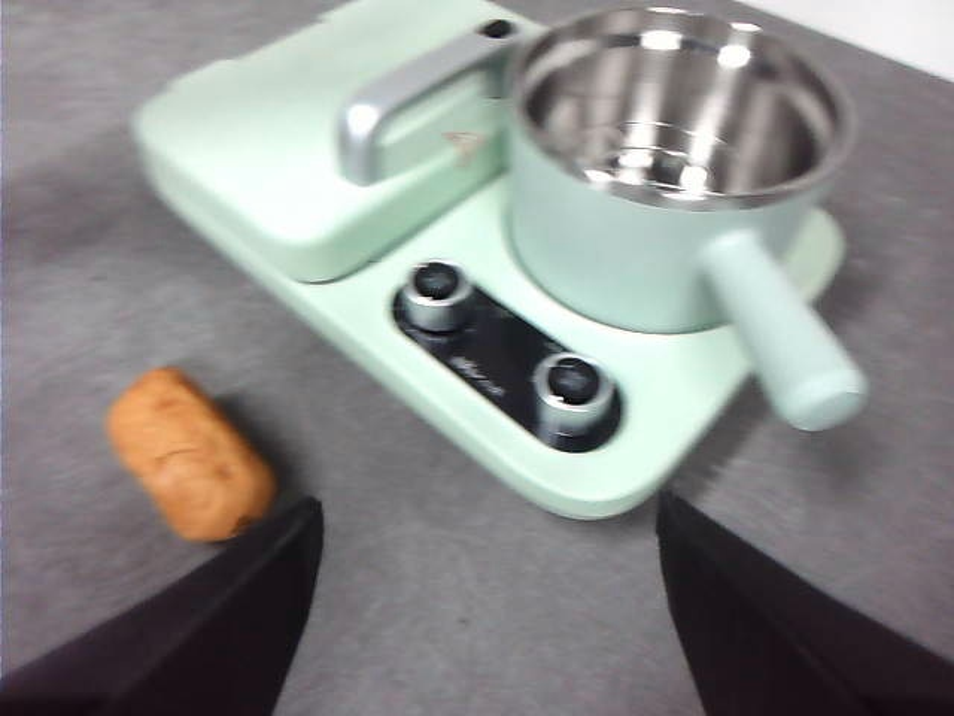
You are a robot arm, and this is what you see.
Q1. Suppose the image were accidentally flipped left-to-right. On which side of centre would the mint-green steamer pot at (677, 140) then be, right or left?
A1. left

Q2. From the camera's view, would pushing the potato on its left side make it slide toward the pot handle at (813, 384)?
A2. yes

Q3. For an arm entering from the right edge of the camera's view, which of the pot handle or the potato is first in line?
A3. the pot handle

